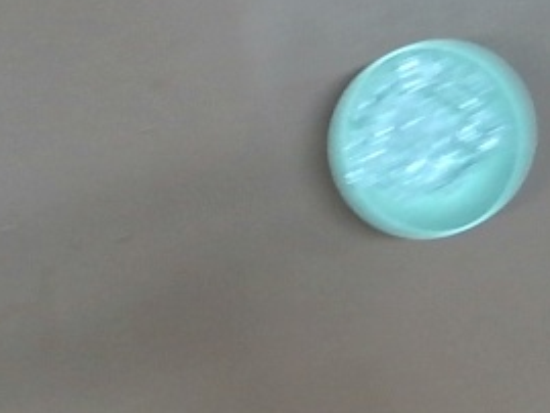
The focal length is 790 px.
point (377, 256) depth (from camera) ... 607 millimeters
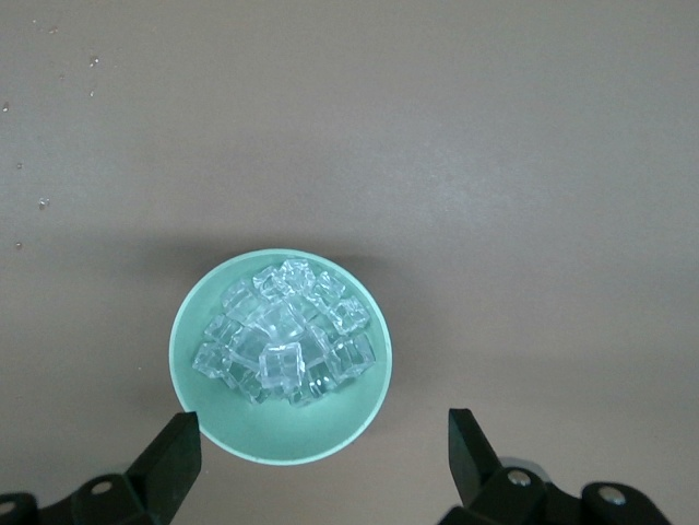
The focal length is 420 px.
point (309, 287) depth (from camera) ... 271 millimeters
